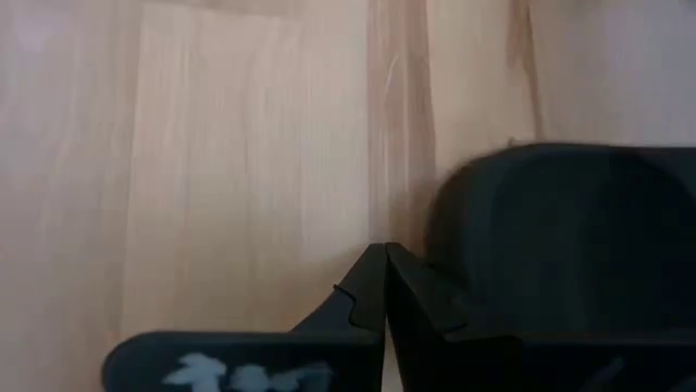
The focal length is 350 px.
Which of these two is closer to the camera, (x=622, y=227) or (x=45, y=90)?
(x=45, y=90)

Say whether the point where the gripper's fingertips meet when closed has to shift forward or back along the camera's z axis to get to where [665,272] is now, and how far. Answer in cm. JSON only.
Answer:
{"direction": "forward", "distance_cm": 2.2}

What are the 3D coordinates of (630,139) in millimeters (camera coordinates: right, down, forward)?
(119, -24, 147)

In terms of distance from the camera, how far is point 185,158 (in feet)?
0.326

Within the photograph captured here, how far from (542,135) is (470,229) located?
5.6 cm

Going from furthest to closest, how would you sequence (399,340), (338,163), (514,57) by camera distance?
(514,57), (338,163), (399,340)

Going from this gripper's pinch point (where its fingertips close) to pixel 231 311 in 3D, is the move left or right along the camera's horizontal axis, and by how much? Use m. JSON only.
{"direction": "left", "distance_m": 0.044}

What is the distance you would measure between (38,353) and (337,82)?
10.9 cm

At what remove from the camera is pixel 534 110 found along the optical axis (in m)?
0.135

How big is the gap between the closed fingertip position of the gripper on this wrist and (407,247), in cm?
1.1

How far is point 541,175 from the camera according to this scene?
12.5cm

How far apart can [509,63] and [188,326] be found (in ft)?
0.465

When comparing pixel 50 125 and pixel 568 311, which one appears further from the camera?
pixel 568 311

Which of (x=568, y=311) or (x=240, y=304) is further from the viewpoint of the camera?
(x=568, y=311)

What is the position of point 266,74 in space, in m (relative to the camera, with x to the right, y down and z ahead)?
(-0.025, -0.038, 0.108)

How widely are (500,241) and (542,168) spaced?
32mm

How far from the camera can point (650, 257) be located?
13.1cm

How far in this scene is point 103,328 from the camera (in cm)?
9.0

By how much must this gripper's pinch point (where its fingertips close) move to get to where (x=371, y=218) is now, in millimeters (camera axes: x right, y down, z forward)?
(-4, -12, 4)

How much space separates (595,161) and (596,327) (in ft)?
0.196

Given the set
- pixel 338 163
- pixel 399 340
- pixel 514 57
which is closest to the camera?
pixel 399 340

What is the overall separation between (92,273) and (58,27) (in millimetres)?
67

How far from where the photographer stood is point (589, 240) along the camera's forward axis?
127 mm

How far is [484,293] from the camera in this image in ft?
0.357

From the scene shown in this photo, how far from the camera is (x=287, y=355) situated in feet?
0.114

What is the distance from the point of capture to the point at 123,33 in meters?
0.098

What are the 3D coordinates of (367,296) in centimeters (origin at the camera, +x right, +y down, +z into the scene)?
(0.3, 2.0, 7.0)
